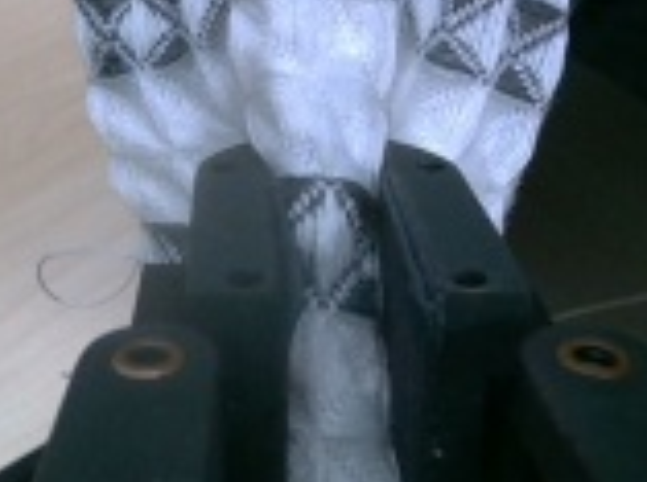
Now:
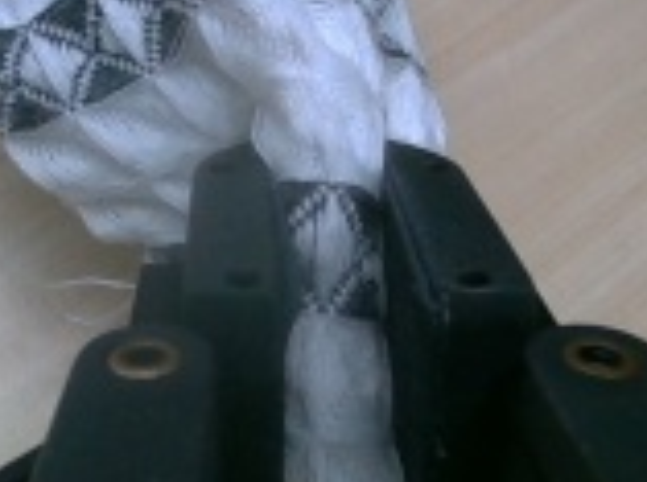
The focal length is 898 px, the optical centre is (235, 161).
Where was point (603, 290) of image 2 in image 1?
out of view
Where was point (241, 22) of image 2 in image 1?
moved
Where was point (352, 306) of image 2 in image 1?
moved
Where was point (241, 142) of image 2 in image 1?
moved
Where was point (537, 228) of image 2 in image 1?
out of view
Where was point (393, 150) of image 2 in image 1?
on the gripper
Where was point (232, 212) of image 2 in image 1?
on the gripper
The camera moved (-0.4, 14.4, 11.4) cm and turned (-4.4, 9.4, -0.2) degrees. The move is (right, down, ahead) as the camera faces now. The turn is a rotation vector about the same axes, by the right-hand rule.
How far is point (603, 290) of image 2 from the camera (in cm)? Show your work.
In image 1: out of view, so can't triangulate
Depth ~ 16.1 cm
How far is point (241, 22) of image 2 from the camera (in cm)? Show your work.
In image 1: it moved, so can't triangulate
Depth ~ 9.0 cm
